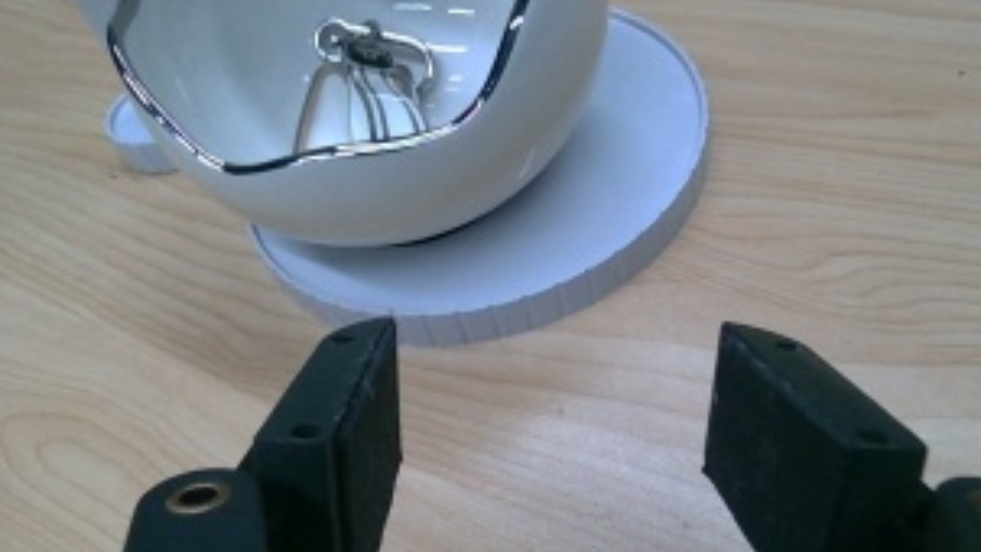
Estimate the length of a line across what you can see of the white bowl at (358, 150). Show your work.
Actual span ~ 11.5 cm
Opposite edges: (141, 103), (583, 103)
Span in the image = 583 - 141 = 442 px
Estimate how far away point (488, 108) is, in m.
0.165
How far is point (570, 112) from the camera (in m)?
0.190
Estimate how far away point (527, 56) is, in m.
0.164
